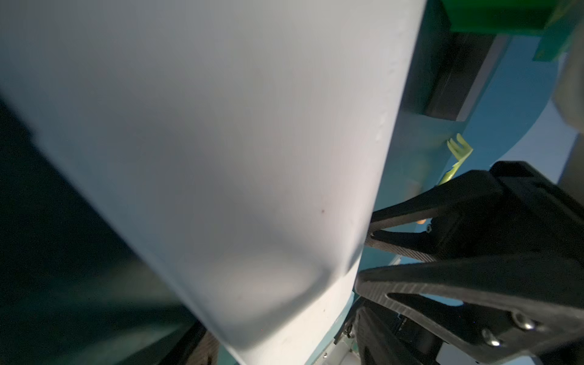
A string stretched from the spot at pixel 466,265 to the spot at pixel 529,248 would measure 1.5 inches.
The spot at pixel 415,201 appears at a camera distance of 4.9 inches.
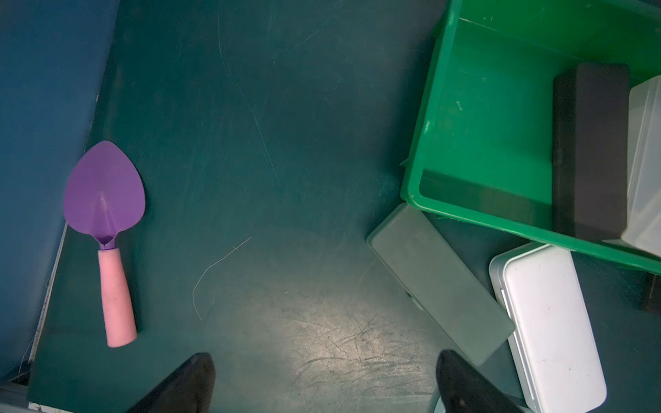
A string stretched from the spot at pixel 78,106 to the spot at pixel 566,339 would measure 24.3 inches.
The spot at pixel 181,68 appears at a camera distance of 10.4 inches.
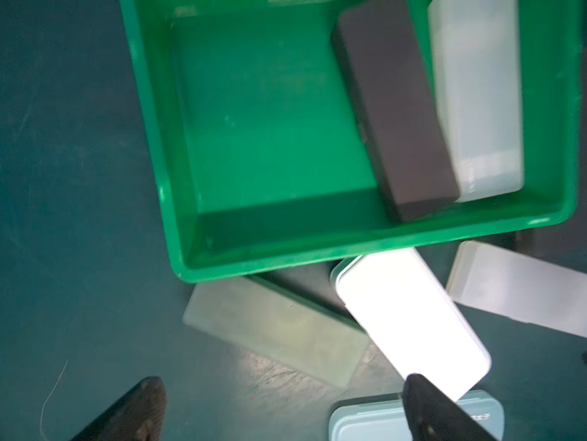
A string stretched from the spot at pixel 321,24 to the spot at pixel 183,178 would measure 7.7 inches.
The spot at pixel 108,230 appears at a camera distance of 9.8 inches.
